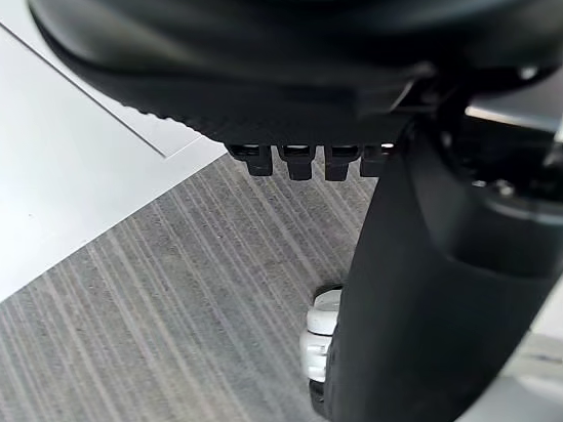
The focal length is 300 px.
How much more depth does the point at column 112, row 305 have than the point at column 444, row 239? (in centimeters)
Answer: 62.1cm
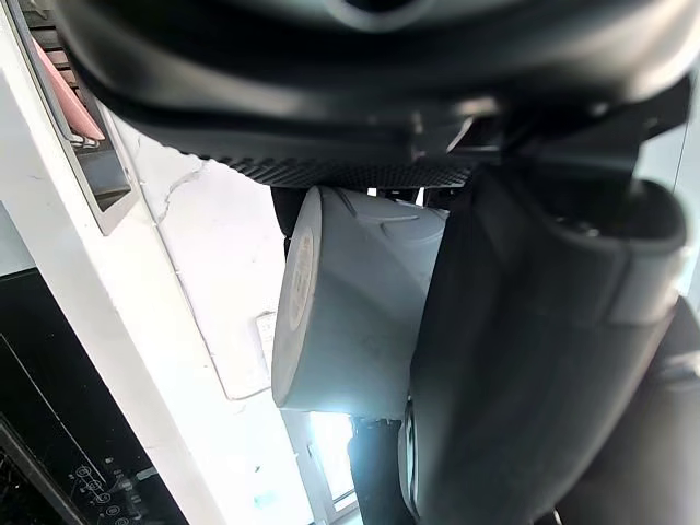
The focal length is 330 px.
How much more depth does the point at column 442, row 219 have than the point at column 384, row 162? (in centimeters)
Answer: 3.0cm
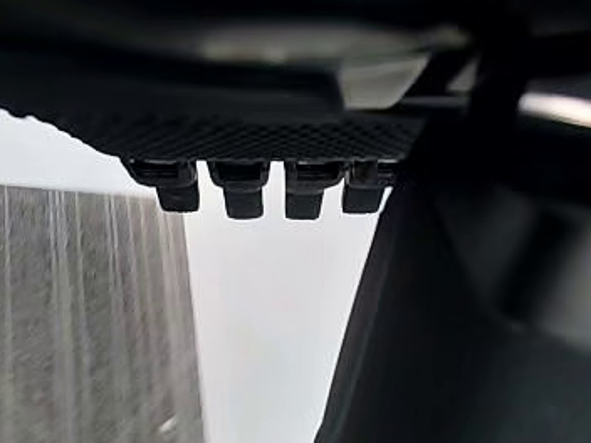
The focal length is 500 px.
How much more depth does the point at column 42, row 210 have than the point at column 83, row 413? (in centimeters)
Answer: 7.9cm
